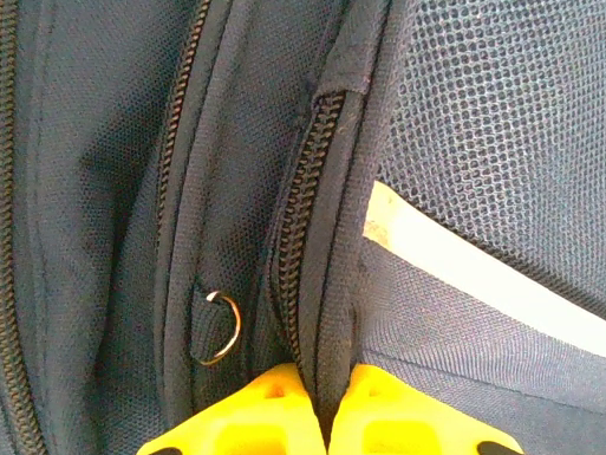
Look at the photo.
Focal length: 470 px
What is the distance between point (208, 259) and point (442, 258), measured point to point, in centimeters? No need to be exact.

Roughly 5 cm.

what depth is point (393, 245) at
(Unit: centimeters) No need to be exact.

Depth: 9 cm.

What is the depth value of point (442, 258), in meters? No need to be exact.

The camera is 0.09 m from point (442, 258).

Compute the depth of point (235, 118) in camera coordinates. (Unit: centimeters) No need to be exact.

Depth: 9 cm.

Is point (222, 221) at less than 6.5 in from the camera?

yes

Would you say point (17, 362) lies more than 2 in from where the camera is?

yes

